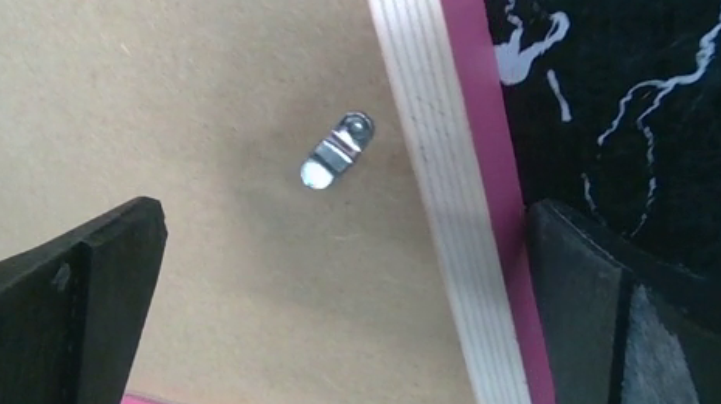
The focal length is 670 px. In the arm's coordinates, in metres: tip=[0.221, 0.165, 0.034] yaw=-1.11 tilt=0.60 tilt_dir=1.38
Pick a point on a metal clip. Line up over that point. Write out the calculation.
Metal clip: at (335, 154)
Spot straight below the gripper: (365, 187)
Offset right in the image: about -0.007 m
Offset up in the image: about 0.009 m
Image right, in the arm's axes = (cos(yaw), sin(yaw)) = (cos(-1.11), sin(-1.11)) = (0.445, -0.896)
Image up, in the arm's axes = (-sin(yaw), cos(yaw)) = (0.896, 0.445)
Move = offset right * image right + offset up * image up = -0.007 * (0.445, -0.896) + 0.009 * (0.896, 0.445) = (0.005, 0.010) m
Target = tip + move = (0.221, 0.165) + (0.005, 0.010) = (0.226, 0.175) m
Distance to move = sqrt(0.005^2 + 0.010^2) = 0.011 m
Lined up before the move (within 0.02 m)? 0.011 < 0.02, so yes
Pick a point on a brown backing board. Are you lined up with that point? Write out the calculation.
Brown backing board: at (44, 3)
Spot straight below the gripper: (365, 187)
Offset right in the image: about -0.092 m
Offset up in the image: about 0.032 m
Image right, in the arm's axes = (cos(yaw), sin(yaw)) = (cos(-1.11), sin(-1.11)) = (0.445, -0.896)
Image up, in the arm's axes = (-sin(yaw), cos(yaw)) = (0.896, 0.445)
Move = offset right * image right + offset up * image up = -0.092 * (0.445, -0.896) + 0.032 * (0.896, 0.445) = (-0.012, 0.097) m
Target = tip + move = (0.221, 0.165) + (-0.012, 0.097) = (0.209, 0.262) m
Distance to move = sqrt((-0.012)^2 + 0.097^2) = 0.098 m
Lined up (within 0.02 m)? 0.098 >= 0.02, so no
